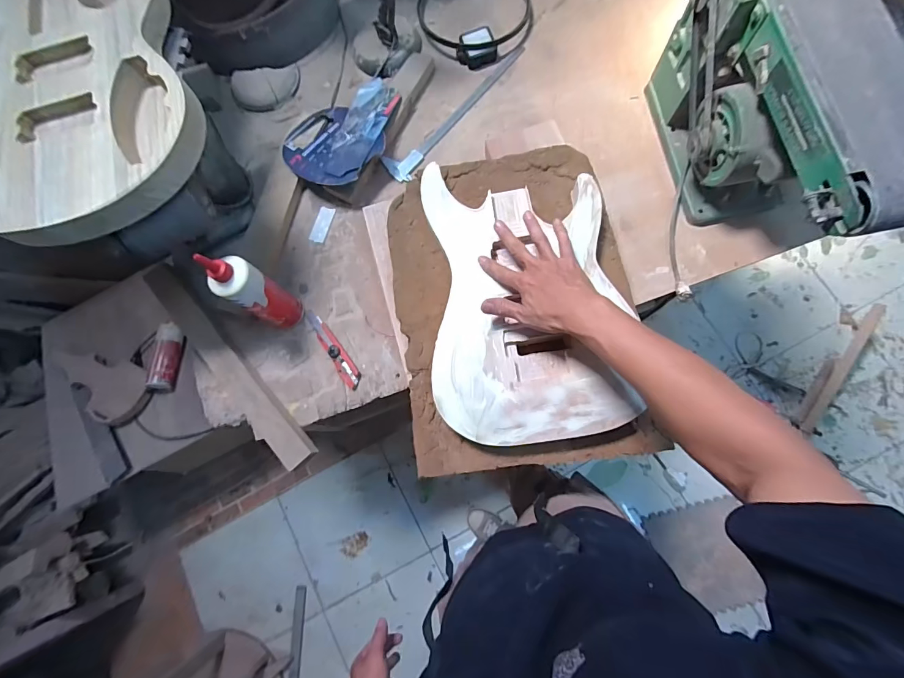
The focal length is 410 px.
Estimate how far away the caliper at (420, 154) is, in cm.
82.2
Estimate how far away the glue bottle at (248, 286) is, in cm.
66.0
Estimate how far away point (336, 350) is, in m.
0.735
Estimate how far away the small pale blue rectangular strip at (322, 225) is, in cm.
81.3
